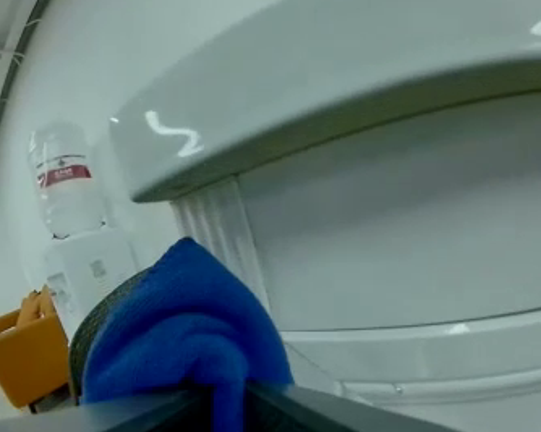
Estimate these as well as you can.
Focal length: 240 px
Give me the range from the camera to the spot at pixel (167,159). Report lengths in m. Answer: 0.099
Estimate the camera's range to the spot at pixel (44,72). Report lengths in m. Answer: 1.244
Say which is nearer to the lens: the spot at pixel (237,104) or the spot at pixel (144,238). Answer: spot at pixel (237,104)
